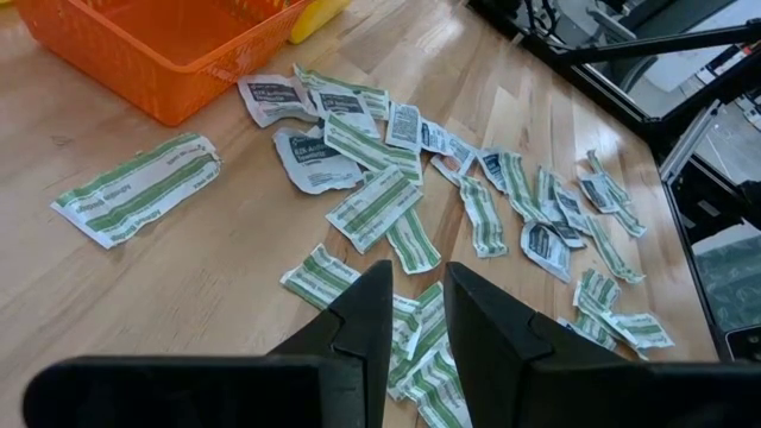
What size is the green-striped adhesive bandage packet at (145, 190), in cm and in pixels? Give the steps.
True span ≈ 8.1 cm
Endpoints: (78, 225), (217, 155)
Apparent span = √((217 − 78)² + (225 − 155)²) = 156 px
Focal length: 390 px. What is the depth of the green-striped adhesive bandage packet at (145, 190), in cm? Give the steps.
Distance from the camera = focal length × true span / apparent span = 390 × 8.1 / 156 = 20.2 cm
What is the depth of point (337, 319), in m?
0.07
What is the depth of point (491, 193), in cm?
36.1
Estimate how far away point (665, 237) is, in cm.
50.4
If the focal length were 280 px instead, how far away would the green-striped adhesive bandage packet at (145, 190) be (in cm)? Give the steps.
Distance from the camera = focal length × true span / apparent span = 280 × 8.1 / 156 = 14.5 cm
